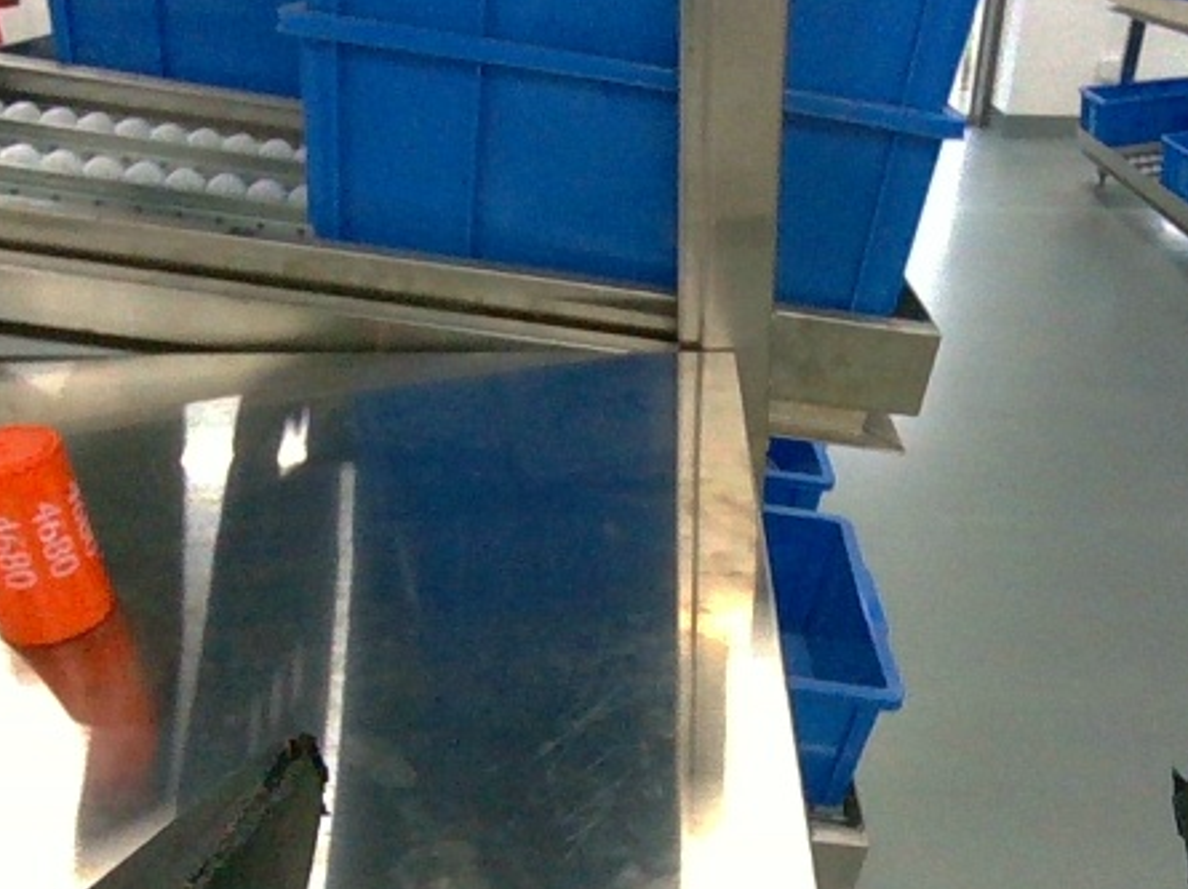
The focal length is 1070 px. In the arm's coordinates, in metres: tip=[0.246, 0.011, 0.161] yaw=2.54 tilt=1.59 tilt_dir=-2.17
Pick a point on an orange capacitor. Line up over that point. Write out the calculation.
Orange capacitor: at (9, 489)
Spot straight below the gripper: below the picture
Offset right in the picture ~ -0.268 m
Offset up in the picture ~ 0.296 m
Picture right, in the arm's axes = (cos(yaw), sin(yaw)) = (cos(2.54), sin(2.54)) = (-0.824, 0.566)
Picture up, in the arm's axes = (-sin(yaw), cos(yaw)) = (-0.566, -0.824)
Move = offset right * picture right + offset up * picture up = -0.268 * (-0.824, 0.566) + 0.296 * (-0.566, -0.824) = (0.053, -0.396) m
Target = tip + move = (0.246, 0.011) + (0.053, -0.396) = (0.299, -0.385) m
Distance to move = sqrt(0.053**2 + (-0.396)**2) = 0.400 m
Lined up to begin with (within 0.02 m)? 0.400 >= 0.02, so no
